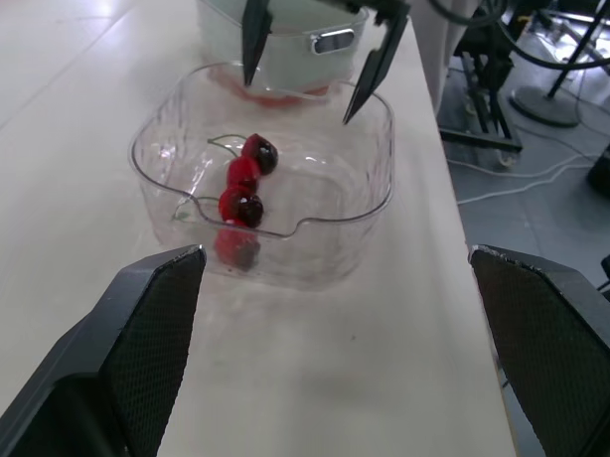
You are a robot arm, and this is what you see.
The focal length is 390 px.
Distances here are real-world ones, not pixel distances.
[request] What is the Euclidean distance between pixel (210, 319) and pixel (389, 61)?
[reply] 21.0cm.
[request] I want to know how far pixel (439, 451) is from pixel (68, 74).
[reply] 45.5cm.
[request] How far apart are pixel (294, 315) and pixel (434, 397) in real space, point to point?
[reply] 9.1cm.
